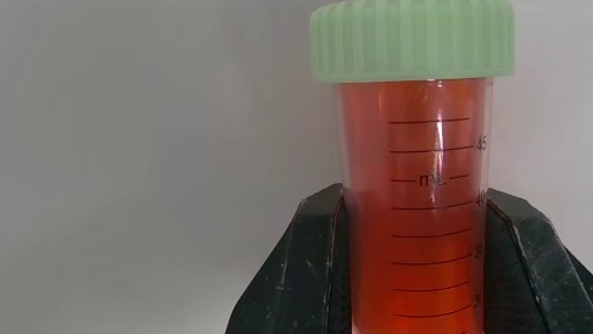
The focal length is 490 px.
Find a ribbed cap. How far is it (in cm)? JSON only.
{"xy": [414, 37], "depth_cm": 7.1}
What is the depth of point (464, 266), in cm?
8.2
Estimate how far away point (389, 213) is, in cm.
8.0
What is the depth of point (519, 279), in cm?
6.9
